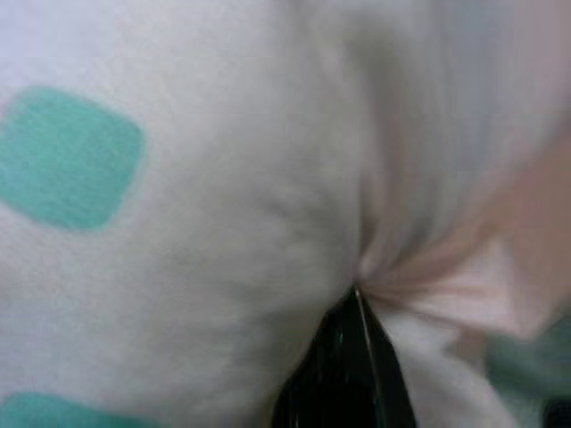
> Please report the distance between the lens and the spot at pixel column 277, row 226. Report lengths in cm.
6.4 centimetres from the camera.
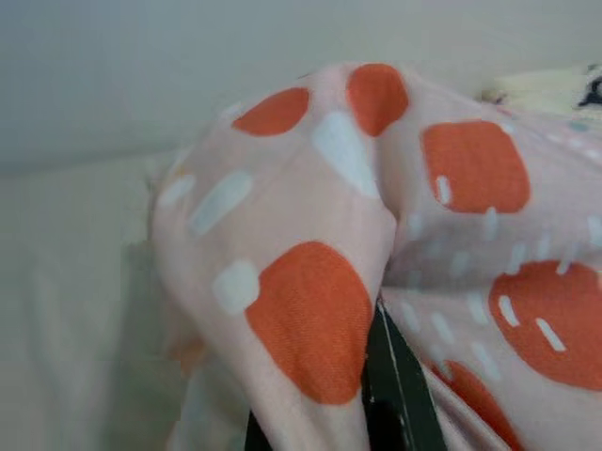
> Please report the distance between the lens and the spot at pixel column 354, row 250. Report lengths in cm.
8.4 centimetres from the camera.
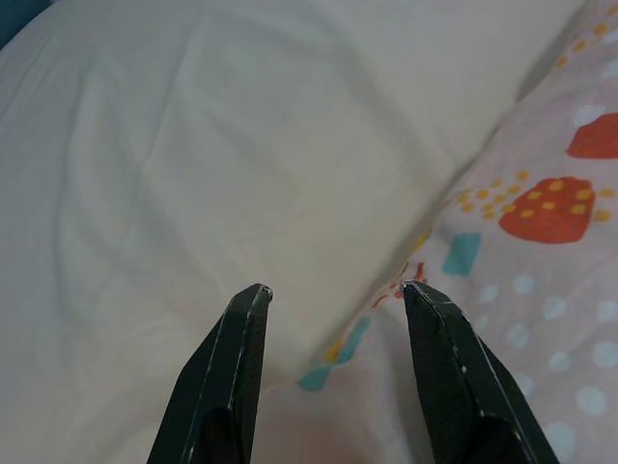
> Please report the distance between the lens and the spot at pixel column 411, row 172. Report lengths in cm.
30.7 centimetres from the camera.
